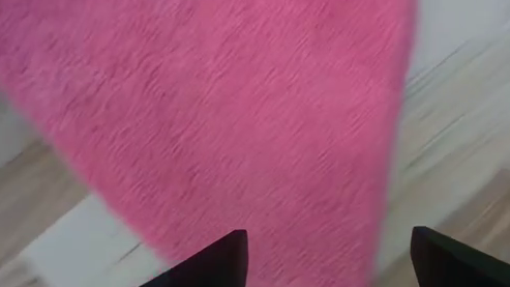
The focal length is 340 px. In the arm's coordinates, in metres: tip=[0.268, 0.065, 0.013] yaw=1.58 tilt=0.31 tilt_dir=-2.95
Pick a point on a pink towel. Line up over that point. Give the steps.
Pink towel: at (212, 99)
Spot straight below the gripper: (326, 231)
Error right in the picture: about -0.043 m
Error up in the picture: about 0.050 m
Picture right, in the arm's axes = (cos(yaw), sin(yaw)) = (cos(1.58), sin(1.58)) = (-0.009, 1.000)
Picture up, in the arm's axes = (-sin(yaw), cos(yaw)) = (-1.000, -0.009)
Move = error right * picture right + error up * picture up = -0.043 * (-0.009, 1.000) + 0.050 * (-1.000, -0.009) = (-0.050, -0.043) m
New position = tip + move = (0.268, 0.065) + (-0.050, -0.043) = (0.218, 0.022) m
Distance to move = sqrt((-0.050)^2 + (-0.043)^2) = 0.066 m
Lined up before the move (within 0.02 m)? 0.066 >= 0.02, so no
